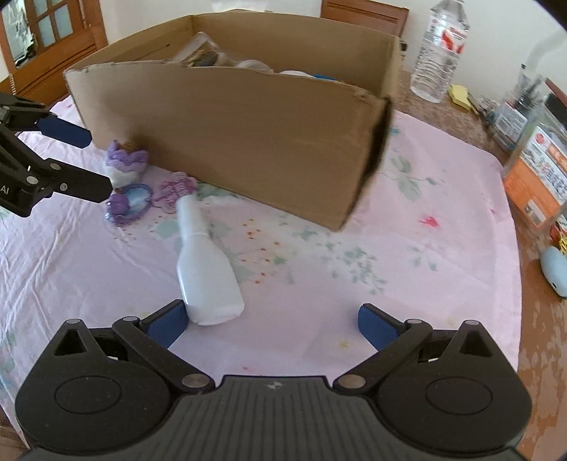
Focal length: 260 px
<question>What does the white bottle seen at [206, 270] measure across (centimetres)?</question>
<answer>approx. 3.1 cm</answer>
<question>Let me know the depth of the pink flowered cloth seen at [390, 248]. Give it in centimetres.</question>
<answer>approx. 17.6 cm</answer>
<question>Tell me the distance between the white bottle seen at [206, 270] and the pink flowered cloth seen at [390, 248]. Give it in centimetres.</question>
<answer>approx. 12.6 cm</answer>
